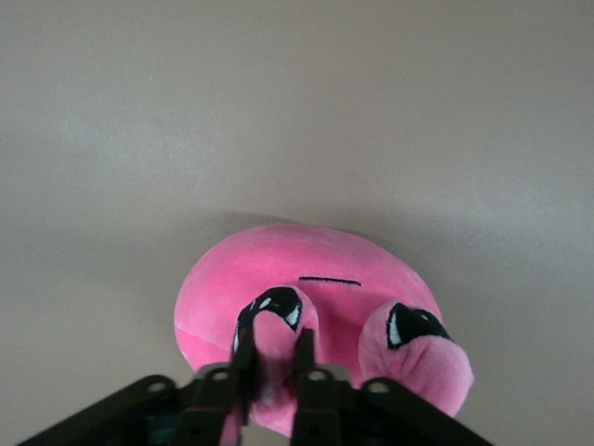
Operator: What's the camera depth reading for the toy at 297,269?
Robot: 203 mm
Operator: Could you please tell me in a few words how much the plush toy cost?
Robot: Sorry, the photo can't tell me.
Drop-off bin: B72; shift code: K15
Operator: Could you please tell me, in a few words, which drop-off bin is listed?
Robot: Bin B72
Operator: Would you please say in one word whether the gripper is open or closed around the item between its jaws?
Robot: Closed
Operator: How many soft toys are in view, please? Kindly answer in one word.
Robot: One
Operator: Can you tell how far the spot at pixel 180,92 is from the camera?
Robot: 304 mm
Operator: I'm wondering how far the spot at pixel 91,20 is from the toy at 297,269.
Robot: 275 mm
